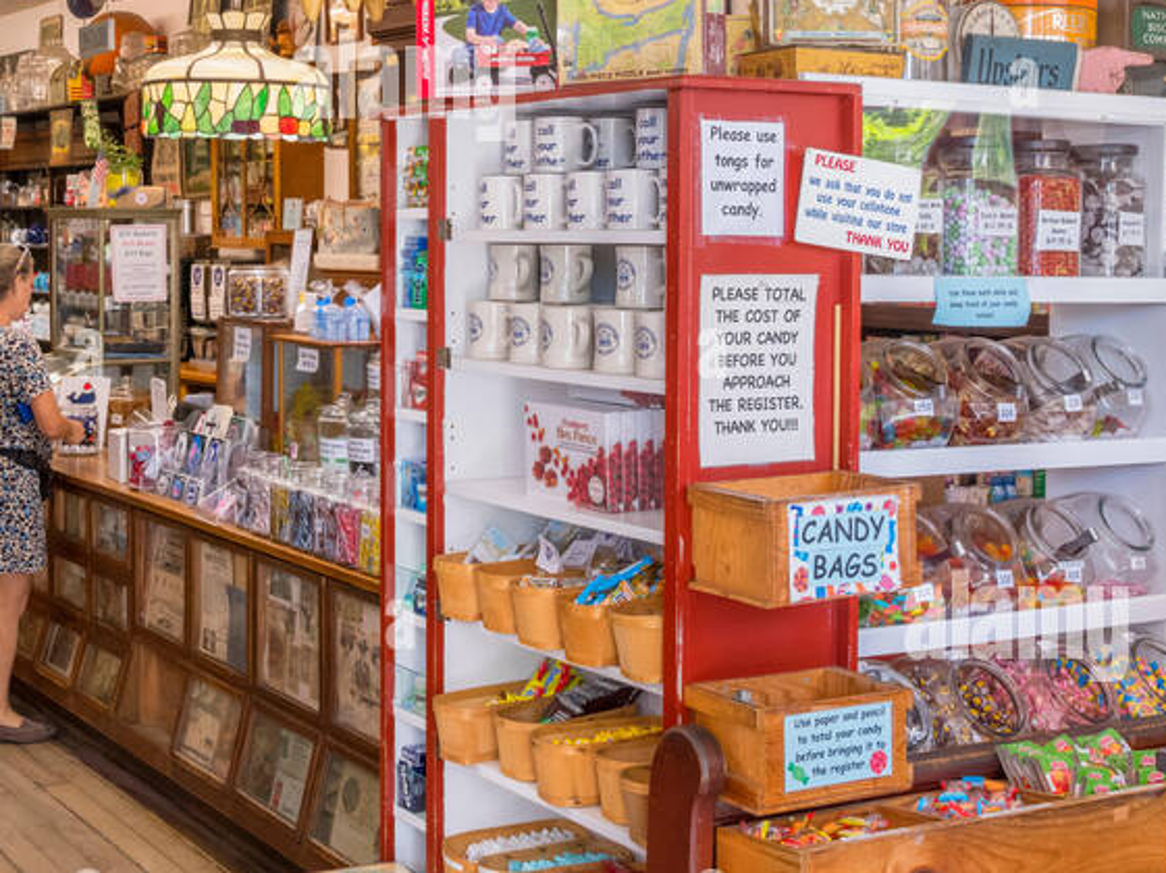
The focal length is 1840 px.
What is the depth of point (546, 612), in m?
3.474
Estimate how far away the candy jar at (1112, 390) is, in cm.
368.8
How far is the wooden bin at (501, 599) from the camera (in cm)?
358.9
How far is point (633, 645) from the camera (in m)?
3.213
